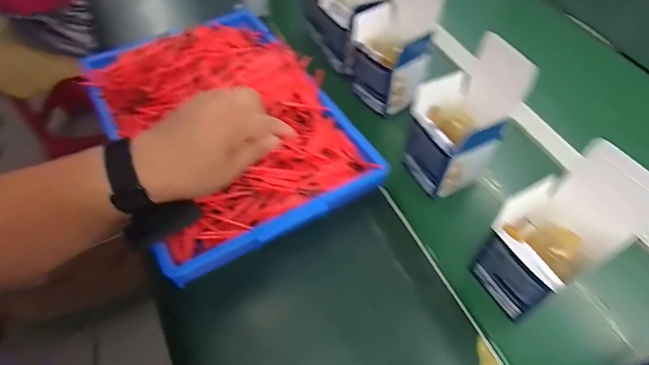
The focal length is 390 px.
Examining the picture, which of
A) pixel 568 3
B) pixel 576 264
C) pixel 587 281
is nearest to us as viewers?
pixel 576 264

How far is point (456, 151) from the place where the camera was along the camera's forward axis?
0.46 metres

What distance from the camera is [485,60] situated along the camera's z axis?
467mm

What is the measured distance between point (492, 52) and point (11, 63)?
1.21 metres

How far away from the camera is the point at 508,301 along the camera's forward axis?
1.375ft

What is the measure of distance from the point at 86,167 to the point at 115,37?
3.017 ft

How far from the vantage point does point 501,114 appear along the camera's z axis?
0.45 meters

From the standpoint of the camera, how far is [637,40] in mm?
1156

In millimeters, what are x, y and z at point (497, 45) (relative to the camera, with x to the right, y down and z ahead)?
(196, -154, 444)

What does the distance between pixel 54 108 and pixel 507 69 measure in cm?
161.2

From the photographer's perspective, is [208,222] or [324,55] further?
[324,55]

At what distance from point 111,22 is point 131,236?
90.9 cm

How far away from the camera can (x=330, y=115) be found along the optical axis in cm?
54.4

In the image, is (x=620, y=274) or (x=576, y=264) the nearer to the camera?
(x=576, y=264)

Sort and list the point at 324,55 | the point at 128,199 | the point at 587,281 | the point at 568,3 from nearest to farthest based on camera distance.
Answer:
the point at 128,199 → the point at 587,281 → the point at 324,55 → the point at 568,3

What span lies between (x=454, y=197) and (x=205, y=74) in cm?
38.2

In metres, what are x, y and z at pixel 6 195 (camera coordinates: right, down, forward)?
(-0.259, 0.011, 0.330)

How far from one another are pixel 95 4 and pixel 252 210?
84.4 centimetres

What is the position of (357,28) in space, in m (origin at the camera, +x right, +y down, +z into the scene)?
(0.050, -0.223, 0.581)

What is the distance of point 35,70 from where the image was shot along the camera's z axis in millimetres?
1116

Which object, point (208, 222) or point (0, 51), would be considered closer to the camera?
point (208, 222)

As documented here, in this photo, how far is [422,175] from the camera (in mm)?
523

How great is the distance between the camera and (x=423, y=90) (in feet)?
1.58
